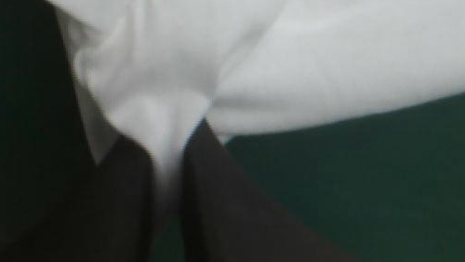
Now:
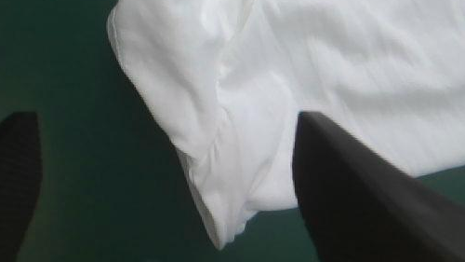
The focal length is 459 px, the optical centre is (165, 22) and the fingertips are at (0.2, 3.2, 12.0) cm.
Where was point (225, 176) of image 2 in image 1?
[169, 64]
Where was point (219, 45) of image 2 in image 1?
out of view
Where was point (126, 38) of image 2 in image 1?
out of view
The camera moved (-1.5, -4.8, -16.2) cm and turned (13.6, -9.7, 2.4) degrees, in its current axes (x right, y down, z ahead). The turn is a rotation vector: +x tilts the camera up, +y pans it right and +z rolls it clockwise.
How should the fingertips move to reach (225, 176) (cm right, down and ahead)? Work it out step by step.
Same point in image 1: (169, 64)
Lens distortion: small
With the camera's turn undone = (169, 64) rotated by (-13.6, 9.7, -2.4) degrees = (255, 179)
Parallax in x = 255 − 225 = 30 px
Pixels from centre = 255 − 165 = 90 px
Depth = (focal length × move right − pixels from centre × move ahead) ÷ parallax = (459 × (-1.5) − 90 × (-16.2)) ÷ 30 = (-688.5 − (-1458)) ÷ 30 = 769.5 ÷ 30 = 25.6 cm
Right of the camera = (x − centre x) × depth ÷ focal length = (225 − 165) × 25.6 ÷ 459 = 3.3 cm
Down from the camera = (y − centre y) × depth ÷ focal length = (176 − 22) × 25.6 ÷ 459 = 8.6 cm
From the fingertips = (right, down, depth) − fingertips = (3.3, 8.6, 25.6) − (0.2, 3.2, 12.0) = (3.1, 5.4, 13.6) cm
Would the fingertips close on that exact spot? no
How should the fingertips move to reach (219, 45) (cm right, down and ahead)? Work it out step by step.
Same point in image 1: out of view, so can't triangulate
Depth by eye ≈ 27.5 cm
Right of the camera = (x − centre x) × depth ÷ focal length = (219 − 165) × 27.5 ÷ 459 = 3.2 cm
Down from the camera = (y − centre y) × depth ÷ focal length = (45 − 22) × 27.5 ÷ 459 = 1.4 cm
From the fingertips = (right, down, depth) − fingertips = (3.2, 1.4, 27.5) − (0.2, 3.2, 12.0) = (3.0, -1.8, 15.5) cm
Would the fingertips close on that exact spot? no
